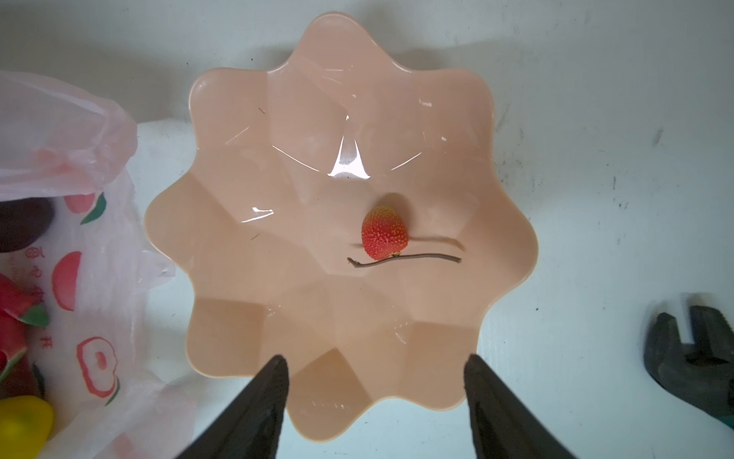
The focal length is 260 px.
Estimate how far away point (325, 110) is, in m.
0.197
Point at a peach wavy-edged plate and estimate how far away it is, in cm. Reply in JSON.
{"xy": [278, 158], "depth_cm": 22.2}
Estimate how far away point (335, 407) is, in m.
0.186
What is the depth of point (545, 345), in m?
0.219
